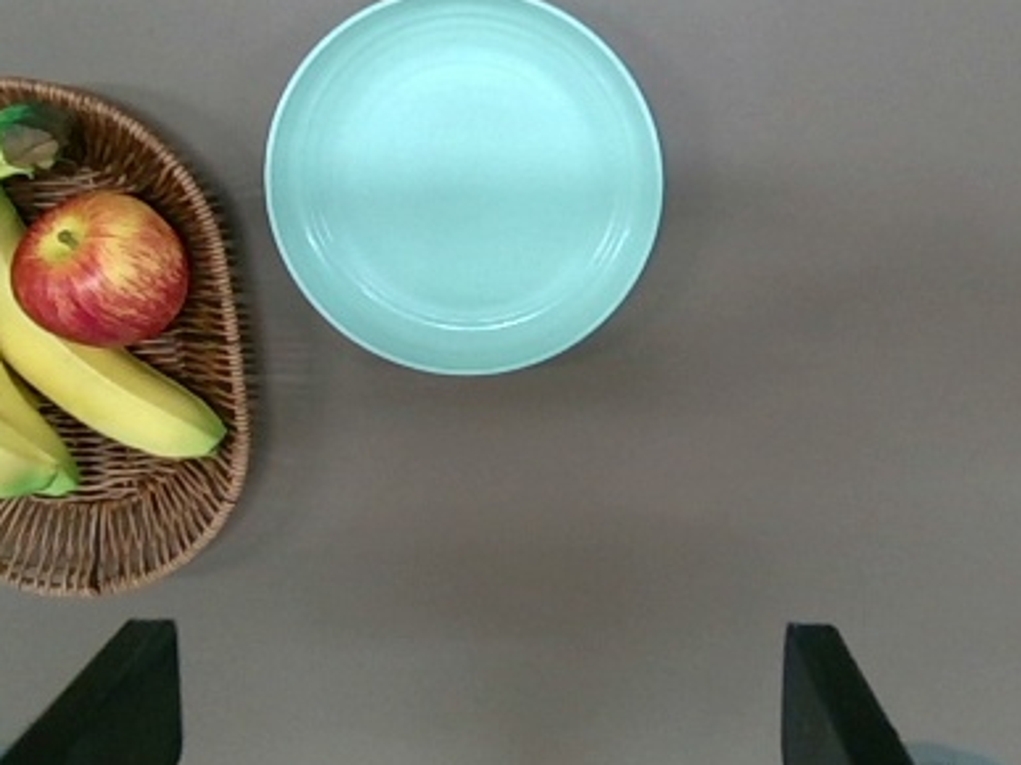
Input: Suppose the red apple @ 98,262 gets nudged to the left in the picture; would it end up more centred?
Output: no
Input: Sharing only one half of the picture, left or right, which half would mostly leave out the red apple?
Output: right
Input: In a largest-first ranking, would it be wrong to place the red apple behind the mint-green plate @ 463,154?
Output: no
